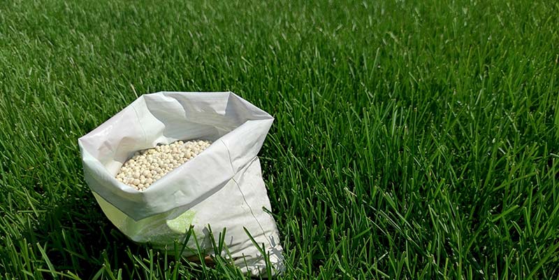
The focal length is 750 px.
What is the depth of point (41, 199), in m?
0.700
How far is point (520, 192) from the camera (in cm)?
65.5
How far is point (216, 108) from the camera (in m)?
0.657
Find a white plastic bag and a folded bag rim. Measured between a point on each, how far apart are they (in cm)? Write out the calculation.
White plastic bag: pixel (194, 180), depth ≈ 55.4 cm
Folded bag rim: pixel (189, 171), depth ≈ 54.8 cm
Difference across the image ≈ 0.7 cm
Depth difference = 55.4 - 54.8 = 0.6 cm
Total distance = √(difference across the image² + depth difference²) = √(0.7² + 0.6²) = 0.9 cm
